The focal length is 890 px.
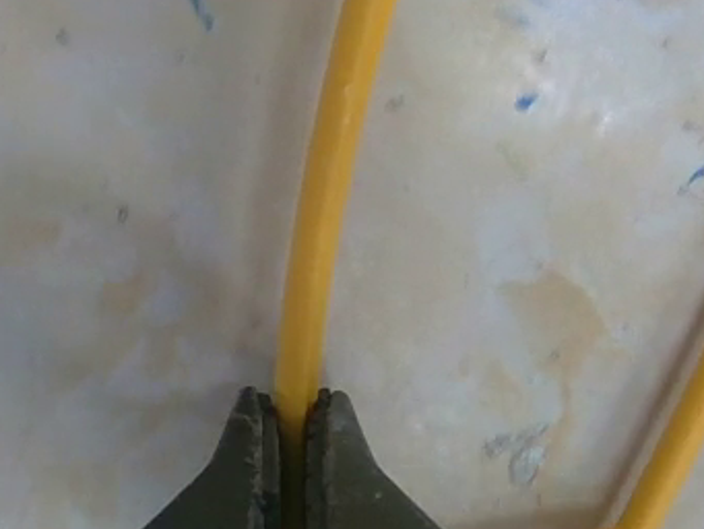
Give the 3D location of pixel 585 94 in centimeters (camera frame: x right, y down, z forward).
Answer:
(3.9, -2.9, 15.4)

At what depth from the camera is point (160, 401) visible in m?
0.15

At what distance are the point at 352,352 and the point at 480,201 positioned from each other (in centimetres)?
3.4

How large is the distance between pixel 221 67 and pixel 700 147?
0.275 feet

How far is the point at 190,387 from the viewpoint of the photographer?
0.15 m

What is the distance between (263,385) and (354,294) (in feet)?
0.07

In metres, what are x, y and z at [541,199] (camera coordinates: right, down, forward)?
(0.032, -0.011, 0.156)

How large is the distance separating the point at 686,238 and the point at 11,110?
0.12 m

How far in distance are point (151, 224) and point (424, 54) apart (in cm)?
5.2

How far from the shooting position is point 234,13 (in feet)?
0.47

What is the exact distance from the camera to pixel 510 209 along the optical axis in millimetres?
155

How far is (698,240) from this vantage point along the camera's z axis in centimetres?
16.2

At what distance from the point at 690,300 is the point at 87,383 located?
107 mm

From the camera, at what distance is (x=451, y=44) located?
0.15 m

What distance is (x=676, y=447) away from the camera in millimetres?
165

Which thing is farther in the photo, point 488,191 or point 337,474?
point 488,191

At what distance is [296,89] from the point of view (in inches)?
5.74

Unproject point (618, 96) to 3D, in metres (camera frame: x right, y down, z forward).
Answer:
(0.045, -0.028, 0.155)

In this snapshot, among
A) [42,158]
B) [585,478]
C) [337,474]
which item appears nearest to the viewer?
[337,474]

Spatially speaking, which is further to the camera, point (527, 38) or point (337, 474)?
point (527, 38)

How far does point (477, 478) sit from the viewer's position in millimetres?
161

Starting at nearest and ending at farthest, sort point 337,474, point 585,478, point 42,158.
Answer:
point 337,474 < point 42,158 < point 585,478
